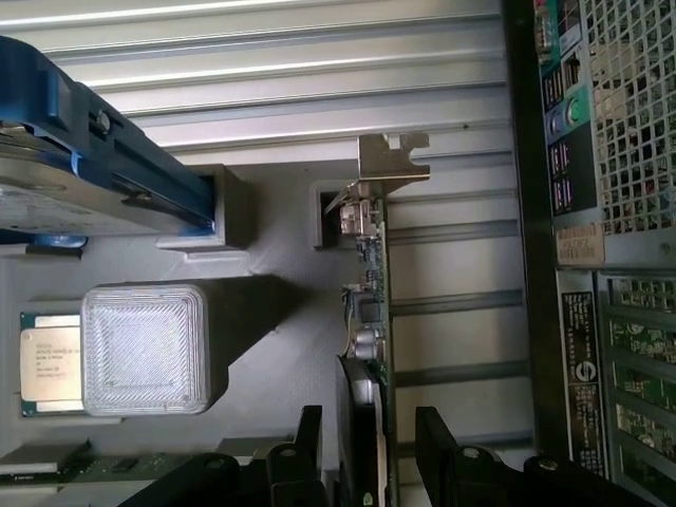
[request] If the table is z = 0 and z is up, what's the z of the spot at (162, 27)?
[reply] Around 0.0 centimeters
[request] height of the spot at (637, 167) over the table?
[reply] Around 7.9 centimeters
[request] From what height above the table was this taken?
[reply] Around 23.0 centimeters
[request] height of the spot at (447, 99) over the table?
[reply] Around 0.0 centimeters
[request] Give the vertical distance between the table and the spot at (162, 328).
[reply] Around 14.2 centimeters
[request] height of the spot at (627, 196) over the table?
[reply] Around 7.2 centimeters
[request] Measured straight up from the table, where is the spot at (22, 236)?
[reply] Around 2.8 centimeters
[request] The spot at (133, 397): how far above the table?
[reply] Around 14.1 centimeters
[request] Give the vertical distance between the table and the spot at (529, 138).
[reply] Around 1.9 centimeters
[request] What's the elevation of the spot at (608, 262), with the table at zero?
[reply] Around 5.9 centimeters
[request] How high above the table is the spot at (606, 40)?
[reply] Around 7.1 centimeters
